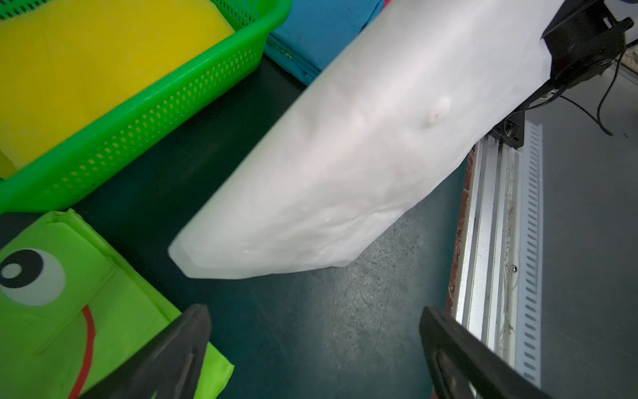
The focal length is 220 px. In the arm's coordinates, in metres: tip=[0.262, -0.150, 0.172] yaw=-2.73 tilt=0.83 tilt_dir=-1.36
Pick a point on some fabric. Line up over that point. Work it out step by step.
Fabric: pixel (297, 43)
Going straight down, the gripper lands at: (285, 296)
Error right in the image: about 0.001 m
Error up in the image: about 0.308 m
Image right, in the arm's axes = (cos(yaw), sin(yaw)) = (cos(-2.73), sin(-2.73)) = (-0.916, -0.400)
Image up, in the arm's axes = (-sin(yaw), cos(yaw)) = (0.400, -0.916)
Move = error right * image right + error up * image up = 0.001 * (-0.916, -0.400) + 0.308 * (0.400, -0.916) = (0.122, -0.283) m
Goal = tip + move = (0.262, -0.150) + (0.122, -0.283) = (0.384, -0.433) m
Distance to move = sqrt(0.122^2 + (-0.283)^2) = 0.308 m
Lined up to begin with (within 0.02 m)? 0.308 >= 0.02, so no
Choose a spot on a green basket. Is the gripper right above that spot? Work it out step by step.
Green basket: pixel (67, 185)
Going straight down, the gripper lands at: (285, 296)
Error right in the image: about -0.191 m
Error up in the image: about 0.087 m
Image right, in the arm's axes = (cos(yaw), sin(yaw)) = (cos(-2.73), sin(-2.73)) = (-0.916, -0.400)
Image up, in the arm's axes = (-sin(yaw), cos(yaw)) = (0.400, -0.916)
Move = error right * image right + error up * image up = -0.191 * (-0.916, -0.400) + 0.087 * (0.400, -0.916) = (0.210, -0.003) m
Goal = tip + move = (0.262, -0.150) + (0.210, -0.003) = (0.472, -0.153) m
Distance to move = sqrt(0.210^2 + (-0.003)^2) = 0.210 m
Lined up (within 0.02 m)? 0.210 >= 0.02, so no
